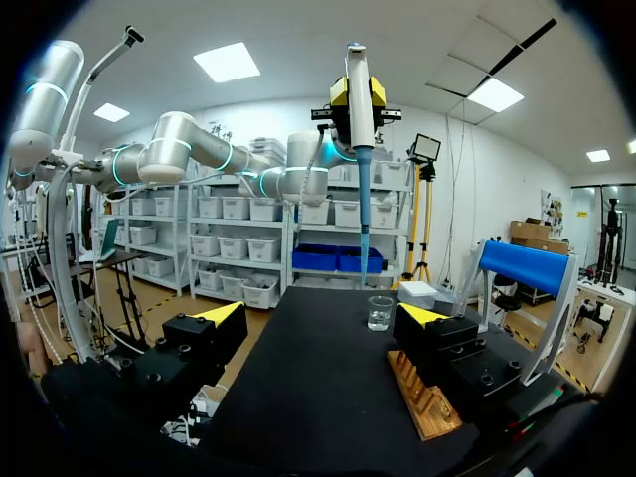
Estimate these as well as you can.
In camera coordinates, the spot at pixel (331, 74) has a depth of 184.9 centimetres.
The distance between the lens and the upright pipette at (358, 94) is 18.1 centimetres.
The picture puts the spot at pixel (246, 261) at a depth of 201.8 centimetres.
The distance from the camera to the spot at pixel (344, 377) is 33.0 centimetres.
Going straight from the spot at pixel (248, 122) to the upright pipette at (358, 94) covers 280.7 centimetres.
Comparing how far the spot at pixel (307, 236) and the spot at pixel (371, 115) are from the camera, the nearer is the spot at pixel (371, 115).
Measured from the camera, the spot at pixel (392, 323) is 54.8 centimetres away.
The camera is separated from the spot at pixel (248, 122) by 243.0 centimetres.
